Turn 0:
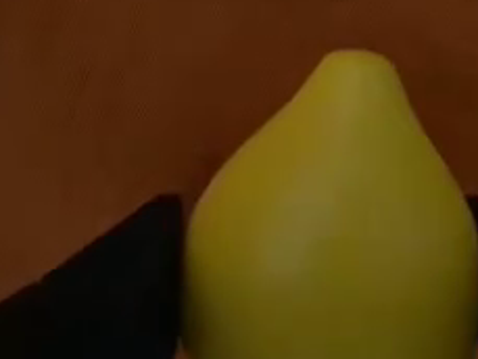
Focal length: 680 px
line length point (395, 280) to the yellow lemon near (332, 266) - 0.8 cm
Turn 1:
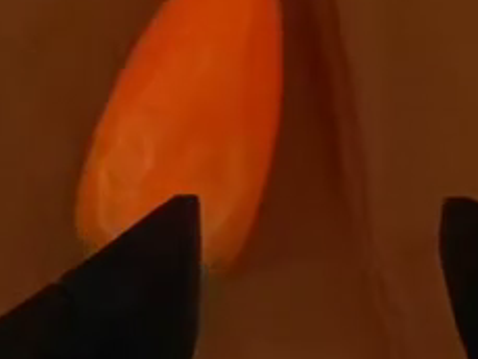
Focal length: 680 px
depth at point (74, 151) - 16.8 cm
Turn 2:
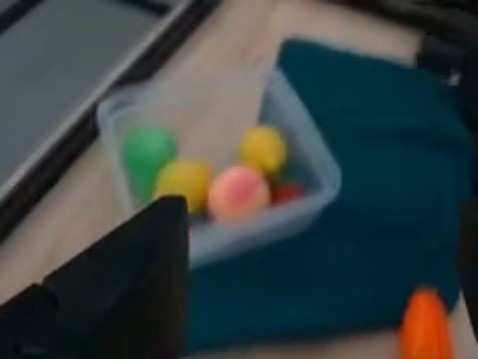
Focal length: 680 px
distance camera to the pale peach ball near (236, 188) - 55.7 cm
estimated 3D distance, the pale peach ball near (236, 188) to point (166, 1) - 190.1 cm
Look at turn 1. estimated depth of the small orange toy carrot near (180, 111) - 14.2 cm
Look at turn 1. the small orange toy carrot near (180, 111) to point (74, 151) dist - 4.0 cm
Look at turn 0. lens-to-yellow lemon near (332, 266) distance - 8.8 cm
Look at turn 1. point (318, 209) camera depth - 17.5 cm
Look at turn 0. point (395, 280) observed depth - 8.8 cm
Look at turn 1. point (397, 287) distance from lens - 18.4 cm
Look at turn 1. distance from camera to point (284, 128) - 16.9 cm
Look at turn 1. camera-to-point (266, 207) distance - 17.4 cm
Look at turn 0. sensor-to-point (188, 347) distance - 10.0 cm
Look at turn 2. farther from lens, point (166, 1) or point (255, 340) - Point (166, 1)
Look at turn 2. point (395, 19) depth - 78.7 cm
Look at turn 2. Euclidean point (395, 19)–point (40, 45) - 162.5 cm
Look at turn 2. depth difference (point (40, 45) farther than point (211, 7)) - 137.8 cm
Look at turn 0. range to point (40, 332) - 6.6 cm
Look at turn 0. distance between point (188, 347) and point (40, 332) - 3.8 cm
